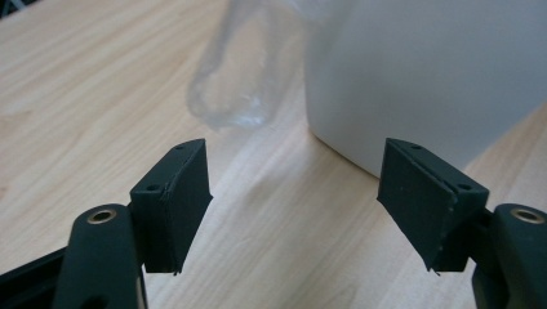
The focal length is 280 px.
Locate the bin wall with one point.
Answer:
(439,76)

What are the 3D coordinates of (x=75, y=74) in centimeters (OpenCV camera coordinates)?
(-19.2, -7.9, 27.0)

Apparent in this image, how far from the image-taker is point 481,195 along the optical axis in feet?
0.230

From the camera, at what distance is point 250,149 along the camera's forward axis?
0.675ft

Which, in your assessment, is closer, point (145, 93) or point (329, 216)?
point (329, 216)

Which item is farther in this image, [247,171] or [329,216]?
[247,171]

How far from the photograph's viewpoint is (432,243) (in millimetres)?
79

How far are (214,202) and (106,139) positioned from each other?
0.110m

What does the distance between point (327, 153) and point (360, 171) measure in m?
0.026

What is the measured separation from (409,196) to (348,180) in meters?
0.097

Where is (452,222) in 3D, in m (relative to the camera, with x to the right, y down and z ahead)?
(0.047, 0.018, 0.073)

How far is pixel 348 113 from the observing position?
164 mm

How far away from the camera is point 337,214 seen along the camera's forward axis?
17.6 cm

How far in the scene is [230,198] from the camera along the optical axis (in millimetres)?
187

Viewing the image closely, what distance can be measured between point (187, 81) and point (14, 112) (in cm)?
15.7

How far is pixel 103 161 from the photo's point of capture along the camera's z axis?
21.2cm

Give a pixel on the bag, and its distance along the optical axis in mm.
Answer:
[235,71], 252 mm

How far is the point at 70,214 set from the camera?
19.1 cm

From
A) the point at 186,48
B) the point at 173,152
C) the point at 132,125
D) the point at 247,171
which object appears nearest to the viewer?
the point at 173,152
